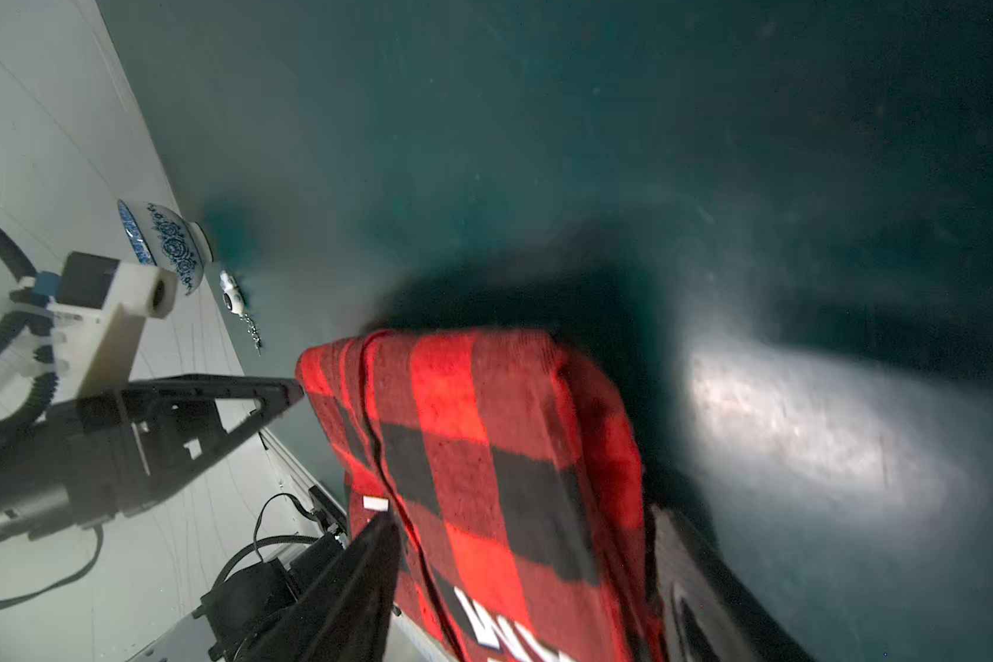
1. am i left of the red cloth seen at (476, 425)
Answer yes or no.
no
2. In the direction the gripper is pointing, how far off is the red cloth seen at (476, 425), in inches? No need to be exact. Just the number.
2
